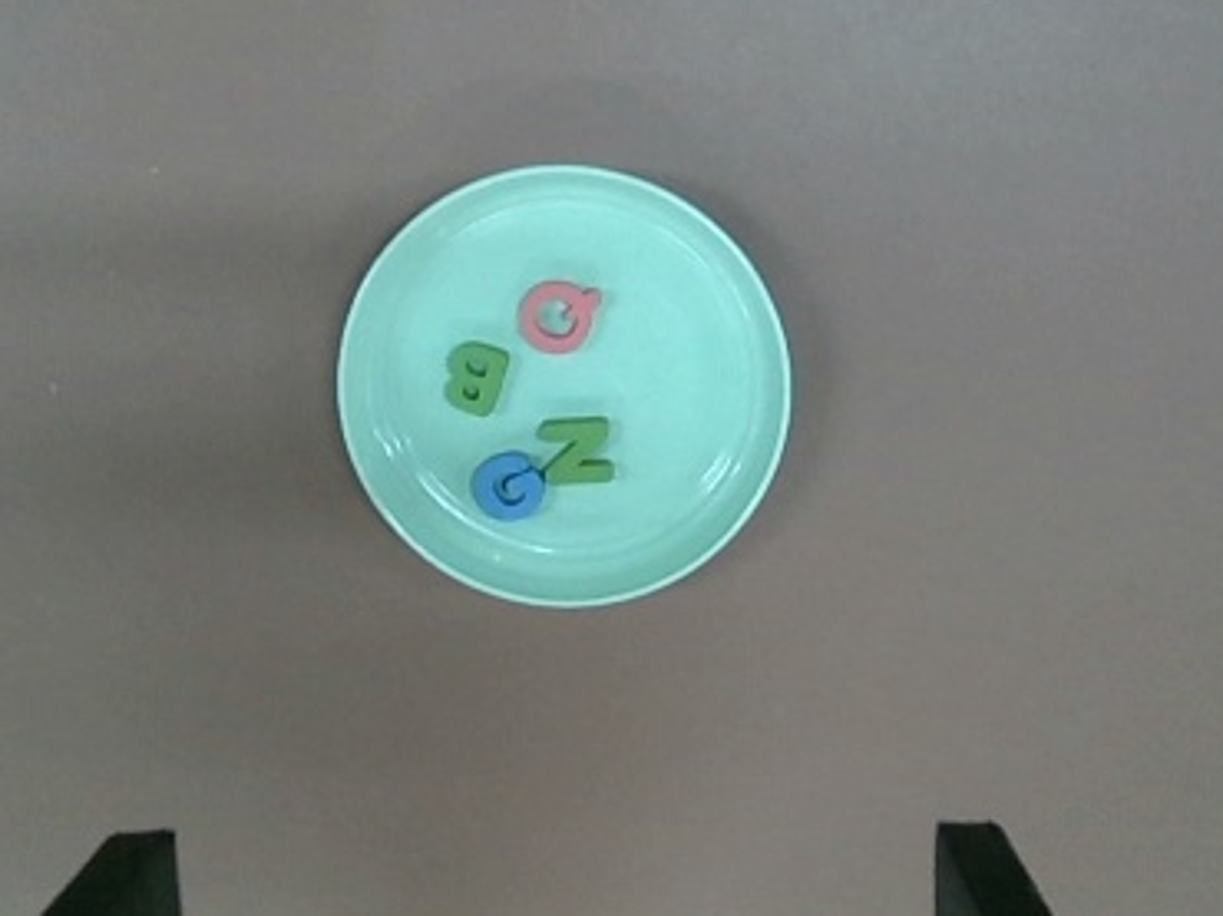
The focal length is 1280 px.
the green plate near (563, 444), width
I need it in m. Roughly 0.197 m.
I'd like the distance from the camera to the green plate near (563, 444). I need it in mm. Roughly 585 mm.
